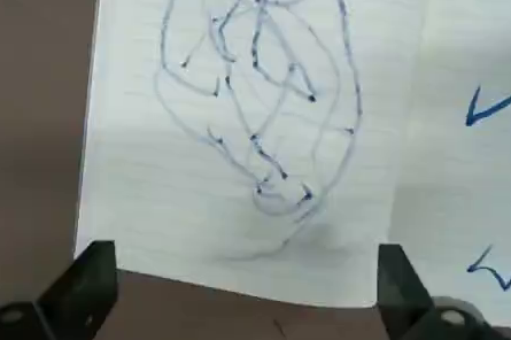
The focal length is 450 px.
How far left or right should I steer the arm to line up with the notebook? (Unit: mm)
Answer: right: 47
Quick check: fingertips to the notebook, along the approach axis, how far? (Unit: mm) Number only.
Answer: 43
